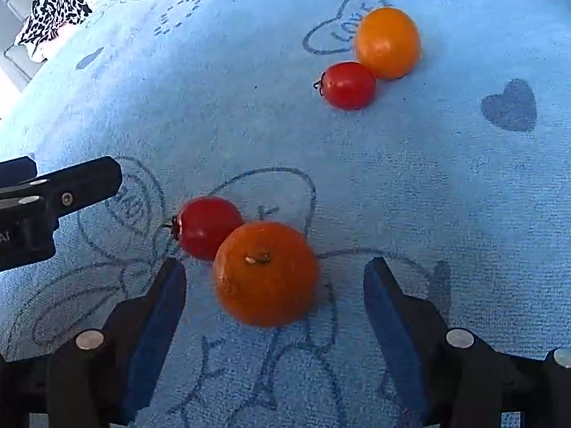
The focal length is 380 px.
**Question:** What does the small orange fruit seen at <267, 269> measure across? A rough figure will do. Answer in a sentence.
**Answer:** My estimate is 4 centimeters.

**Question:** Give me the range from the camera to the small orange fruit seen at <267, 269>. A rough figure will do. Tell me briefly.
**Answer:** 12 centimeters, roughly.

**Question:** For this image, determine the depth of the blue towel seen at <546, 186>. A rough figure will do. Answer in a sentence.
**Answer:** I'd estimate 13 centimeters.

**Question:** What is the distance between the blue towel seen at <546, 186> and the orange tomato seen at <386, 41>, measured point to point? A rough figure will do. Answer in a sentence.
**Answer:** They're about 11 centimeters apart.

